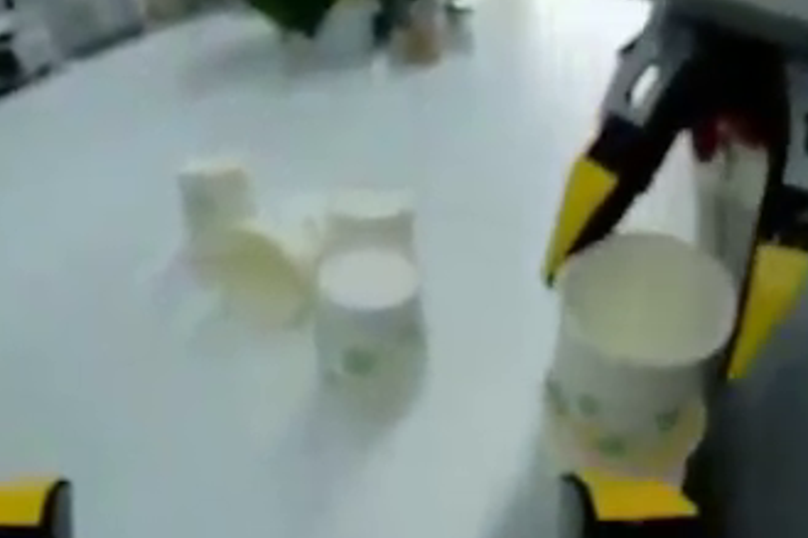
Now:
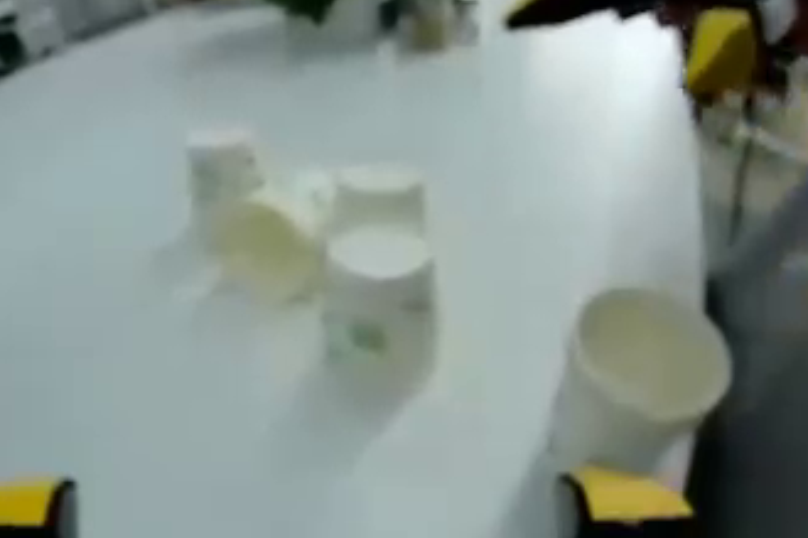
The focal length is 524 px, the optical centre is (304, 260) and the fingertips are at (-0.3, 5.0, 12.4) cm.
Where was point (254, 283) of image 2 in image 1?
[249, 306]
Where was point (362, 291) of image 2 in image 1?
[351, 321]
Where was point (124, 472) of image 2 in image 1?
[121, 488]
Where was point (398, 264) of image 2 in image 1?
[386, 295]
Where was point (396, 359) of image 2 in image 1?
[386, 382]
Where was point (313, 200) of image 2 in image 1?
[305, 228]
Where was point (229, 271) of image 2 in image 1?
[224, 295]
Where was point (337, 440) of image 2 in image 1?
[329, 463]
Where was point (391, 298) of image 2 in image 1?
[380, 326]
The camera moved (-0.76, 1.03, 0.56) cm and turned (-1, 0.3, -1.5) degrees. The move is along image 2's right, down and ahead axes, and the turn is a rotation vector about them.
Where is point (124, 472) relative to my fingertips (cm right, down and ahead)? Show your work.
In image 1: (121, 488)
Lens distortion: too large to triangulate
Estimated depth ≈ 25.4 cm
Right of the camera ≈ -9.7 cm
Down from the camera ≈ 11.5 cm
Offset = (right, down, depth) − fingertips = (-9.7, 11.5, 25.4) − (-0.3, 5.0, 12.4) = (-9.4, 6.5, 13.0) cm
Is that point where the fingertips would close? no
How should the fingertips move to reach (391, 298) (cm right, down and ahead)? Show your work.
In image 1: (380, 326)
Lens distortion: small
With the camera's turn undone = (380, 326) rotated by (1, -0.3, 1.5) degrees = (375, 319)
Parallax in y = 319 − 298 = 21 px
Pixels from centre = 319 − 260 = 59 px
Depth = (focal length × move down − pixels from centre × move ahead) / parallax = (524 × 1.03 − 59 × 0.56) / 21 = (539.72 − 33.04) / 21 = 506.68 / 21 = 24.1 cm
Right of the camera = (x − centre x) × depth / focal length = (391 − 304) × 24.1 / 524 = 4.0 cm
Down from the camera = (y − centre y) × depth / focal length = (298 − 260) × 24.1 / 524 = 1.7 cm
Offset = (right, down, depth) − fingertips = (4.0, 1.7, 24.1) − (-0.3, 5.0, 12.4) = (4.3, -3.3, 11.7) cm
Is that point where the fingertips would close? no
